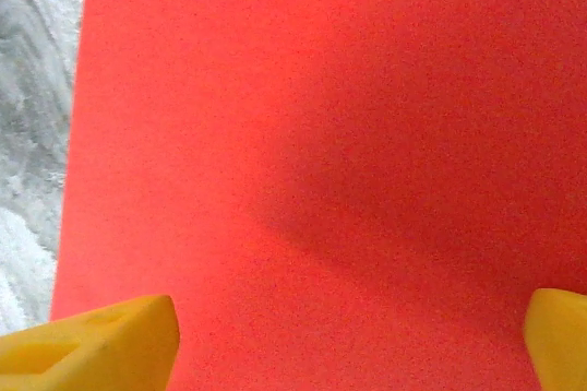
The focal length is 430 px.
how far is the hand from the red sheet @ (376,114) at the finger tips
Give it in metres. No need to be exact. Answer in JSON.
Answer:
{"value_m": 0.05}
